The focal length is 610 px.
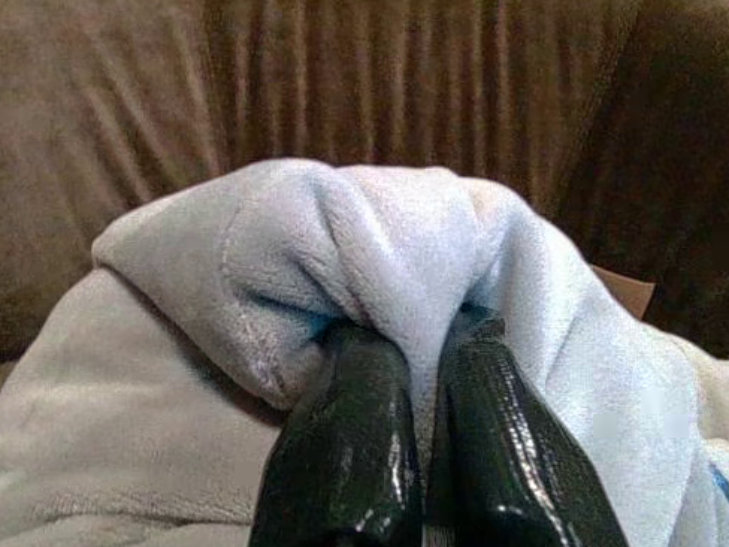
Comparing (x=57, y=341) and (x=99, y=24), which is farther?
(x=99, y=24)

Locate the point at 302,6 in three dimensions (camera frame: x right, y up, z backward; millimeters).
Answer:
(-60, 259, -585)

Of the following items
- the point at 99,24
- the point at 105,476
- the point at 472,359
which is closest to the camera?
the point at 472,359

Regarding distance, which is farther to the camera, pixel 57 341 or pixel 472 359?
pixel 57 341

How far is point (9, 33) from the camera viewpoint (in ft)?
1.399

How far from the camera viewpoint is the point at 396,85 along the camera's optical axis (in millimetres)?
603

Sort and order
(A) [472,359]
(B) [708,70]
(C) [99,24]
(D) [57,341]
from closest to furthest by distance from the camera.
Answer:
(A) [472,359], (D) [57,341], (C) [99,24], (B) [708,70]

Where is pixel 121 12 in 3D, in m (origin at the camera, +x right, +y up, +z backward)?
(-0.203, 0.218, -0.502)

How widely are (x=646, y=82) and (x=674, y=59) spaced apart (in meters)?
0.033

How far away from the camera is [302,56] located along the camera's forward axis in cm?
58.3

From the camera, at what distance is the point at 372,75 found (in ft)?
1.964

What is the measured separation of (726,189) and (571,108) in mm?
167

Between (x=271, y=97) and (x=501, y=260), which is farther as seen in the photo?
(x=271, y=97)

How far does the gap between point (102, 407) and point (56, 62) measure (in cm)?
42.4

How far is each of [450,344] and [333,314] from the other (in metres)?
0.019

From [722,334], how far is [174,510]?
0.535 metres

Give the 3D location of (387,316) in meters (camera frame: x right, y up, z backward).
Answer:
(0.003, -0.006, -0.087)

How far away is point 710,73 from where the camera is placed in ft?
1.814

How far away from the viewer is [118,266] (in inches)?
5.25

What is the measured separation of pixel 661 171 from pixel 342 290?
55.2cm

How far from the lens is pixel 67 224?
1.530 feet

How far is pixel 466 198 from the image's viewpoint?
11.0cm

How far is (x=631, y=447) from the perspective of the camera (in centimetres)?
10.4
